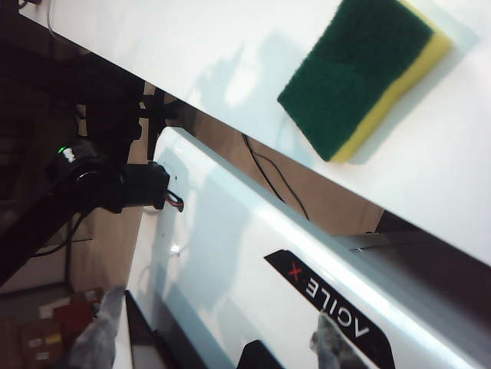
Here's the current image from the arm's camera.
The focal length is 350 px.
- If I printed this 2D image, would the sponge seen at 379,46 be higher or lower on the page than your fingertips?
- higher
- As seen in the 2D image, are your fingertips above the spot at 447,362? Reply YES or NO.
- YES
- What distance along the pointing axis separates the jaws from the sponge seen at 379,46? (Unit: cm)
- 16.4 cm
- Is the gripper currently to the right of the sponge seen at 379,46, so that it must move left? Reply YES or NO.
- NO
